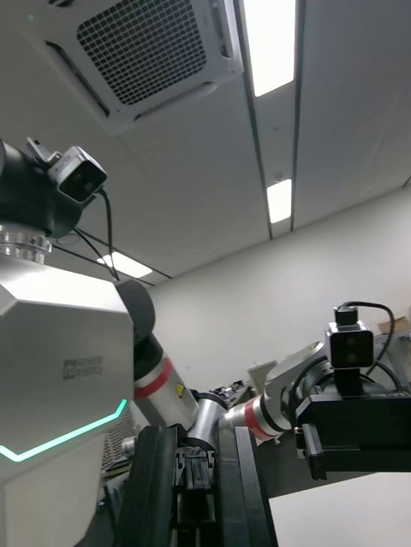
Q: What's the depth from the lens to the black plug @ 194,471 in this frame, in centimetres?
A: 9 centimetres
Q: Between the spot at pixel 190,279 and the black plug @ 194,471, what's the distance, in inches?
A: 218 inches
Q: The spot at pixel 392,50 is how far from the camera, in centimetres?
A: 241 centimetres
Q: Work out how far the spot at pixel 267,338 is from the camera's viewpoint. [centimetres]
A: 495 centimetres
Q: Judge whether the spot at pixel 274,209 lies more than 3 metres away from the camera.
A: yep
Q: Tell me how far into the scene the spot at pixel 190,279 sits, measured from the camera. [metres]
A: 5.63 metres
